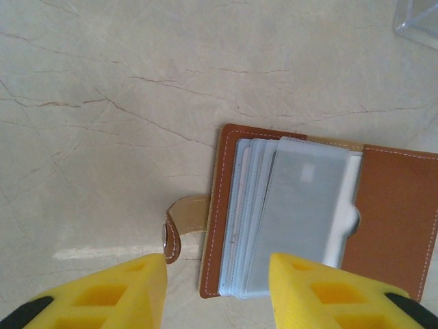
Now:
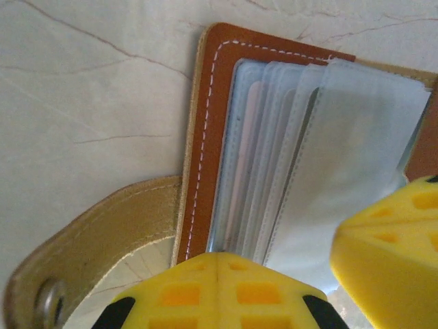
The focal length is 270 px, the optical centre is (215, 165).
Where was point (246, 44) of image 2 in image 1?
[242, 132]
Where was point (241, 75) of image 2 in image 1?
[239, 144]
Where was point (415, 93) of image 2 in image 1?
[345, 154]
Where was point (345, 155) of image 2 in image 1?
[304, 189]
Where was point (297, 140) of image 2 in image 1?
[270, 178]
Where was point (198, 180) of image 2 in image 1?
[219, 197]
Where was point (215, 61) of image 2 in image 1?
[227, 140]
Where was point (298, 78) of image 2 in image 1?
[265, 145]
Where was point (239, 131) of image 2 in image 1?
[239, 173]
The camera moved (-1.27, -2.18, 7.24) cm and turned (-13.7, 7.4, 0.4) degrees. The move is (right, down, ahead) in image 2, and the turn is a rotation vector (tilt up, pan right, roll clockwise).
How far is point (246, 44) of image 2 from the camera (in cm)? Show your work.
In image 1: (242, 132)
Lens distortion: small
Without the rotation = (242, 132) rotated by (13.7, -7.4, -0.4) degrees = (207, 63)
Parallax in x = 207 − 246 = -39 px
Pixels from centre = 207 − 215 = -8 px
Depth = (focal length × move right − pixels from centre × move ahead) ÷ parallax = (270 × (-1.27) − (-8) × 7.24) ÷ (-39) = (-342.9 − (-57.92)) ÷ (-39) = -284.98 ÷ (-39) = 7.3 cm
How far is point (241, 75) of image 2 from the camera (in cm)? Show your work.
In image 1: (239, 144)
Lens distortion: small
Without the rotation = (239, 144) rotated by (13.7, -7.4, -0.4) degrees = (204, 77)
Parallax in x = 204 − 241 = -37 px
Pixels from centre = 204 − 215 = -11 px
Depth = (focal length × move right − pixels from centre × move ahead) ÷ parallax = (270 × (-1.27) − (-11) × 7.24) ÷ (-37) = (-342.9 − (-79.64)) ÷ (-37) = -263.26 ÷ (-37) = 7.1 cm
